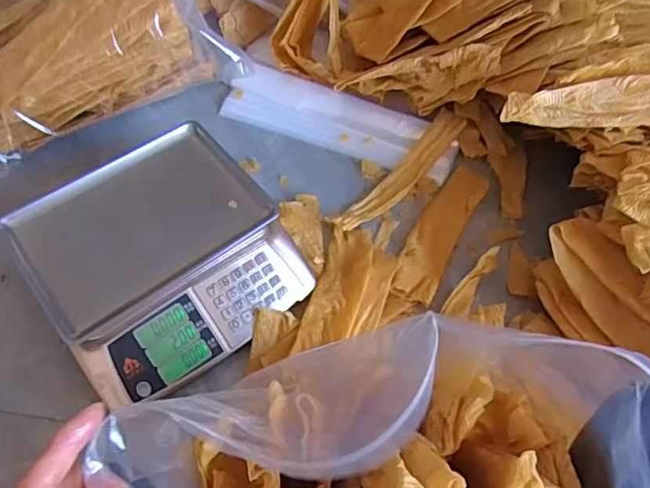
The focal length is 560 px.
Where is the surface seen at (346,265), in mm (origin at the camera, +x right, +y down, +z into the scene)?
(33, 33, 859)

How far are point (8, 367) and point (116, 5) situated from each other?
1.814 feet

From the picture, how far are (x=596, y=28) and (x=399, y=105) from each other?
0.335 m

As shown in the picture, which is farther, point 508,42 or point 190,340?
point 508,42

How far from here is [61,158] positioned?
37.85 inches

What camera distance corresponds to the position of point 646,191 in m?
0.722

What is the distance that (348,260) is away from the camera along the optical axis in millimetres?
863

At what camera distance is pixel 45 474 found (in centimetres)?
24.0

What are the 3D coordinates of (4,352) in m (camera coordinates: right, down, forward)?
(-0.457, 0.155, 0.799)

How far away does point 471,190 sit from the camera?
3.130 ft

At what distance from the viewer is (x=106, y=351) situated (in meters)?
0.717

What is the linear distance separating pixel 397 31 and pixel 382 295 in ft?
1.524

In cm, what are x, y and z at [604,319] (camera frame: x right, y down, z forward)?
(36.3, 9.8, 73.0)

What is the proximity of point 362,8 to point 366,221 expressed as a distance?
0.432 meters

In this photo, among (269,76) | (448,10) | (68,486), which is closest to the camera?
(68,486)

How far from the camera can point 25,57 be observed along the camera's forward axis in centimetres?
85.3

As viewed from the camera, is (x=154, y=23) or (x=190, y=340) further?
(x=154, y=23)

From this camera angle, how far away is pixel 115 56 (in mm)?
871

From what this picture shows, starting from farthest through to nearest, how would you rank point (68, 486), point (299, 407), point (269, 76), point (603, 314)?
point (269, 76) > point (603, 314) > point (299, 407) > point (68, 486)

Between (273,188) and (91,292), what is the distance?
0.348 metres

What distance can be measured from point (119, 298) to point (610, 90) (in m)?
0.737

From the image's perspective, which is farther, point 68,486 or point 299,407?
point 299,407

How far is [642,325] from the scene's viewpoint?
2.301 feet
